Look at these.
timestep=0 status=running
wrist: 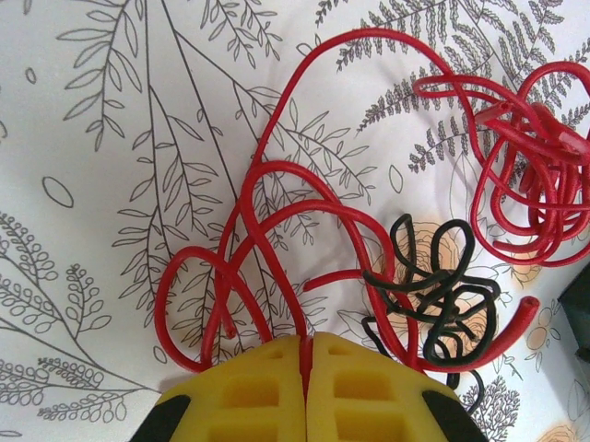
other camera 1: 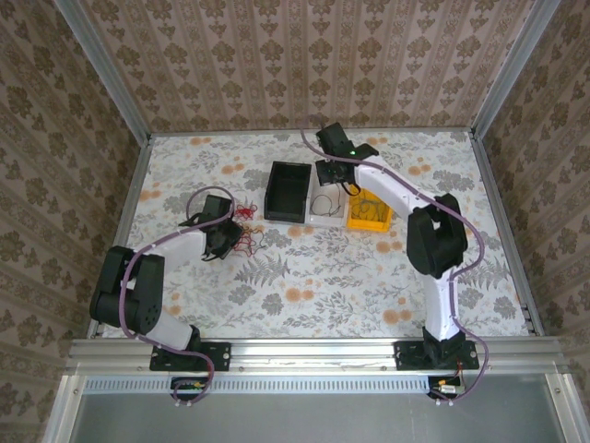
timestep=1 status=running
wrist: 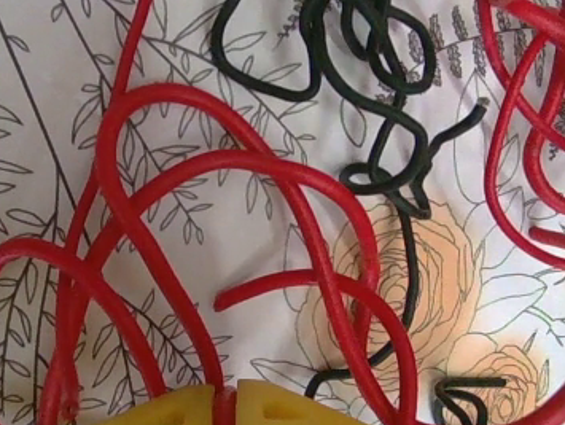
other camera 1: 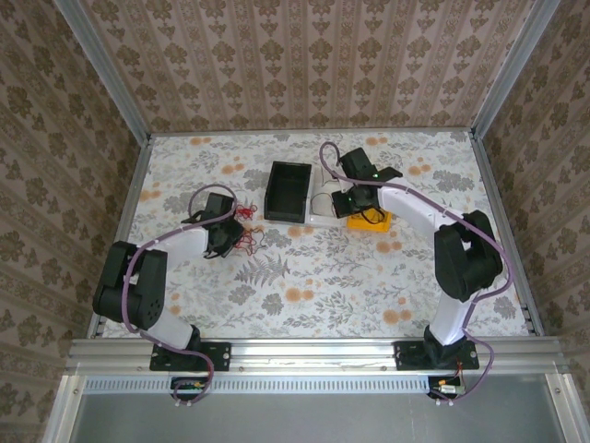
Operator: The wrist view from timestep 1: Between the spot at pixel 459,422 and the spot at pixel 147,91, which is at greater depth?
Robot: The spot at pixel 459,422.
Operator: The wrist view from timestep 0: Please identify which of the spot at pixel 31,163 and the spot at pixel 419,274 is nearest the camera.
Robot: The spot at pixel 31,163.
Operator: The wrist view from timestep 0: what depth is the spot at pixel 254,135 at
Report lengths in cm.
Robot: 9.2 cm.
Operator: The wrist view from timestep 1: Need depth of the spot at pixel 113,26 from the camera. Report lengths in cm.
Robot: 8.6 cm.
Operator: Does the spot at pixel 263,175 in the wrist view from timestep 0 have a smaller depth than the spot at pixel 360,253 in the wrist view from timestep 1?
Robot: Yep.
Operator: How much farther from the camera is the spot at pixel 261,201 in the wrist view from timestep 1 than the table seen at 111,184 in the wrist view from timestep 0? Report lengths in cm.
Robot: 2.2 cm.
